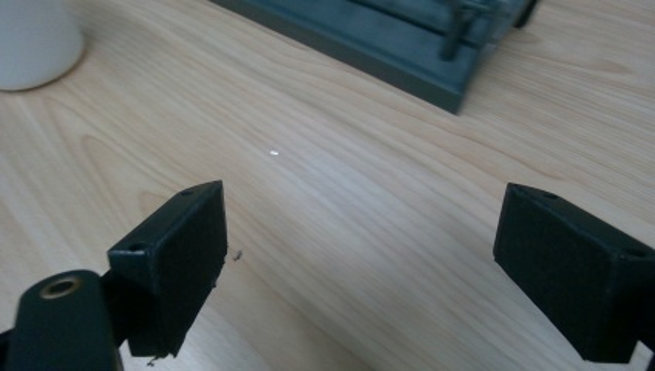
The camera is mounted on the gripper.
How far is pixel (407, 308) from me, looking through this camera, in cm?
12.8 cm
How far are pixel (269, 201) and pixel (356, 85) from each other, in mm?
88 mm
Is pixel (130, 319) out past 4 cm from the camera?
Yes
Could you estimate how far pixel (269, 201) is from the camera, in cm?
15.7 cm
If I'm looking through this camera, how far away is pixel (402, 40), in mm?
185 mm
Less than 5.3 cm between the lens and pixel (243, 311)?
No
